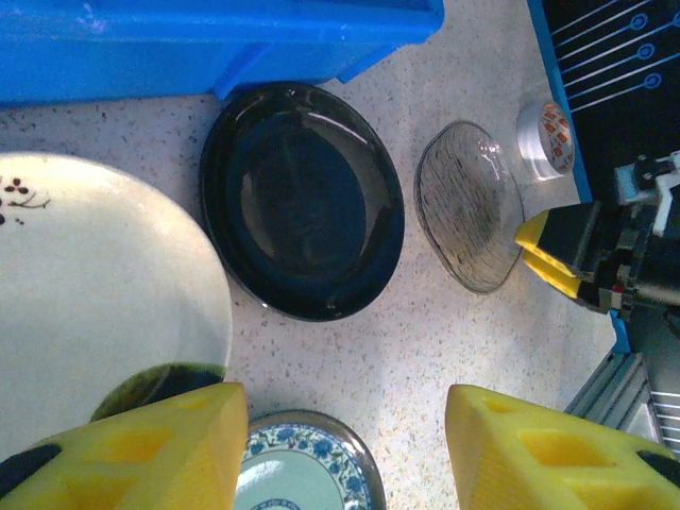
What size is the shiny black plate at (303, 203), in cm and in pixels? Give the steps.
Physical size ≈ 14.7 cm
Opposite edges: (285, 82), (318, 321)
Size in pixels = √((318 - 285)² + (321 - 82)²) = 241 px
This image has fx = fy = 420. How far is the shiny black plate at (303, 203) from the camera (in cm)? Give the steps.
Depth = focal length × physical size / size in pixels = 420 × 14.7 / 241 = 25.6 cm
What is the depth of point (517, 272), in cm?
42.6
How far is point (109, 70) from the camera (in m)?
0.174
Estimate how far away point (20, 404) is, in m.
0.172
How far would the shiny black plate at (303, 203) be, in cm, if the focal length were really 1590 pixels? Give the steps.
Depth = focal length × physical size / size in pixels = 1590 × 14.7 / 241 = 97.0 cm
